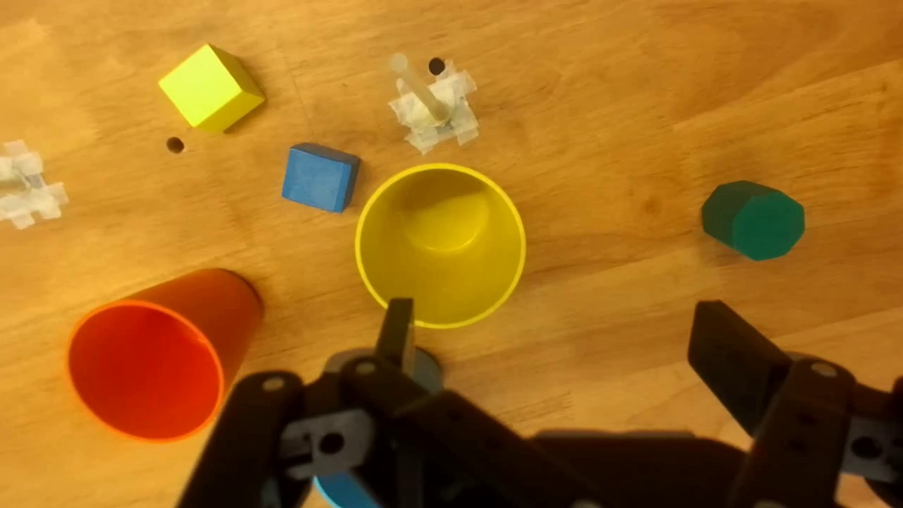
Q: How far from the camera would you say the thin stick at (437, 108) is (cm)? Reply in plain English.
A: It's about 28cm away.
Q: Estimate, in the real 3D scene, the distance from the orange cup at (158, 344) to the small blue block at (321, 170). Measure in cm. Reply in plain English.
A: That's roughly 15cm.
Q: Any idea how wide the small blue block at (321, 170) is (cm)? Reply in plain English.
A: About 4cm, judging by the image.
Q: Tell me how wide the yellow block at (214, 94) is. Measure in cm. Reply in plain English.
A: Looks like 4cm.
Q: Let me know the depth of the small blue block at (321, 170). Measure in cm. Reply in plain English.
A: The depth is 28cm.
